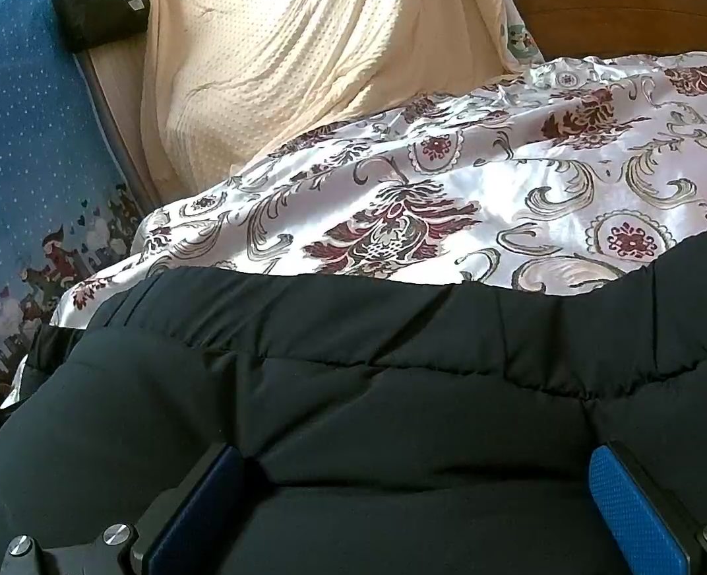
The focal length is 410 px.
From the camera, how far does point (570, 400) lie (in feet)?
0.394

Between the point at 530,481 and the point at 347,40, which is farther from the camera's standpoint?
the point at 347,40

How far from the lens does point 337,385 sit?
0.137 metres

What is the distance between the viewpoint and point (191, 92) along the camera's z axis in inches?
40.98

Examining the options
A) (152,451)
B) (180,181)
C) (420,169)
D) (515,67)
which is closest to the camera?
(152,451)

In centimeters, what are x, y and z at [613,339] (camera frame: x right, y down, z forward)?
(9.5, 1.8, 12.7)

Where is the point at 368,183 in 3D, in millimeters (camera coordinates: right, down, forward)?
(15, -118, 452)

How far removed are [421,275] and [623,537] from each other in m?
0.214

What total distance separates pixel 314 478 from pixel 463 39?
4.182 ft

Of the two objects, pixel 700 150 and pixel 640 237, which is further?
pixel 700 150

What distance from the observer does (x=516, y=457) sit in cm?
10.8

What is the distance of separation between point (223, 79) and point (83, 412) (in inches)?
44.20

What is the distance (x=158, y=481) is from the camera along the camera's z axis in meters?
0.119

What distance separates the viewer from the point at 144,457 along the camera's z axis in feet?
0.410

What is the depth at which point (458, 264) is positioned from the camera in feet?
0.865

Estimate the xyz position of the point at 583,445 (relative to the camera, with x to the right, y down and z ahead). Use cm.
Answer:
(7.3, 5.0, 10.9)

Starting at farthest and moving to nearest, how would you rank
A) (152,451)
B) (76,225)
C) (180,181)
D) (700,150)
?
(180,181) > (76,225) > (700,150) > (152,451)

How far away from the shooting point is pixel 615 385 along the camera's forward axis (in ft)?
0.386

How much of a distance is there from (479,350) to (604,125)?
0.441m

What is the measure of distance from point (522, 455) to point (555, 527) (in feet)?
0.087

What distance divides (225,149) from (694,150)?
1034 mm

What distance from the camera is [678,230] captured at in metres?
0.208

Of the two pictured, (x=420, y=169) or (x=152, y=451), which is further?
(x=420, y=169)
